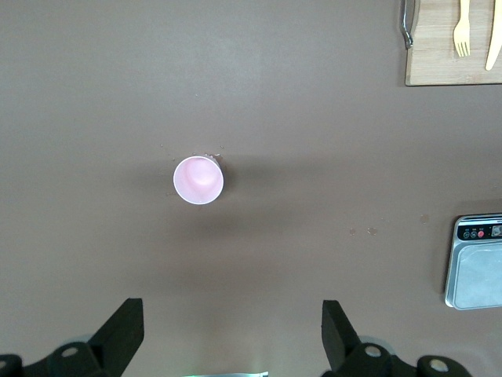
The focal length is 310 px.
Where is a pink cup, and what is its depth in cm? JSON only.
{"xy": [198, 178], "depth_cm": 52.4}
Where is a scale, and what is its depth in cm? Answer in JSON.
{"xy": [474, 270], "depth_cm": 59.7}
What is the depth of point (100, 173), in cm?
53.5
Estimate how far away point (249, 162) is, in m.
0.55
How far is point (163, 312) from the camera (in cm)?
61.6
